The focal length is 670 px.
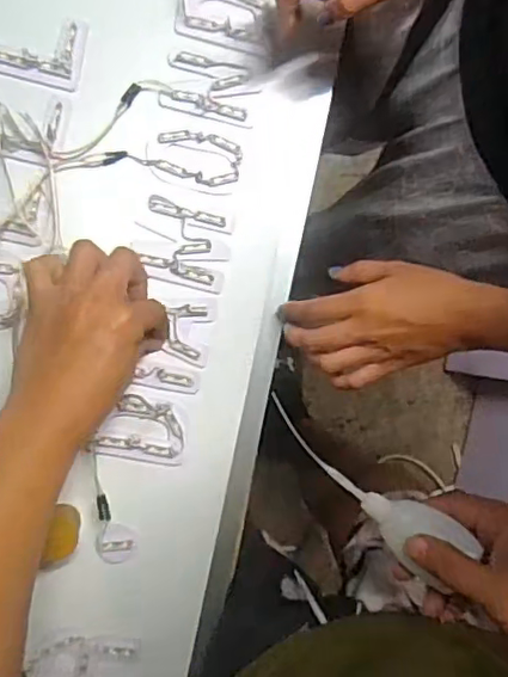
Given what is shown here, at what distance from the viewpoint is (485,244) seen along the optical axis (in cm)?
50.2

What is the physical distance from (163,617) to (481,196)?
16.33 inches

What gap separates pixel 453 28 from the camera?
1.530 ft

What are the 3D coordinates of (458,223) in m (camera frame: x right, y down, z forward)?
(0.156, -0.087, 0.511)

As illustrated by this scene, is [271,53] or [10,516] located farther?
[271,53]

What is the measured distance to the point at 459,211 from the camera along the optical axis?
504mm

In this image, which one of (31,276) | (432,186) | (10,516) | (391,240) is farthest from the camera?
(391,240)

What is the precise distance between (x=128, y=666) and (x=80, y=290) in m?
0.315

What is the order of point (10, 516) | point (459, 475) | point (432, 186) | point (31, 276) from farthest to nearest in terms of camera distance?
point (459, 475)
point (432, 186)
point (31, 276)
point (10, 516)

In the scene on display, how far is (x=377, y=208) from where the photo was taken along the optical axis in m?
0.603

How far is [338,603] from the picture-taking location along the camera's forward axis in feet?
1.795

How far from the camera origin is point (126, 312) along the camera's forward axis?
0.463m

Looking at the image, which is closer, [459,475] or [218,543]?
[218,543]

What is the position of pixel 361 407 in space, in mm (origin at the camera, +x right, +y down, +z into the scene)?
(229, 147, 1424)

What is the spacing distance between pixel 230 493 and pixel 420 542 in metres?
0.195

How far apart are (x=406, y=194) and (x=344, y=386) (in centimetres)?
17.2

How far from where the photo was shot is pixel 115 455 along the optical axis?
1.776 ft

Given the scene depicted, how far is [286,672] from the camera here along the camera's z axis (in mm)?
482

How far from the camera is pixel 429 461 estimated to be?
4.618ft

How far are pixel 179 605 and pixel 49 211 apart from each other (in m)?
0.341

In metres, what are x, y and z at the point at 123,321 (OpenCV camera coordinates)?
(-0.089, -0.012, 0.459)

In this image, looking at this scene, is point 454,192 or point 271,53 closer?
point 454,192

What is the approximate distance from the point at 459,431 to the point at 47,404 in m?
1.146
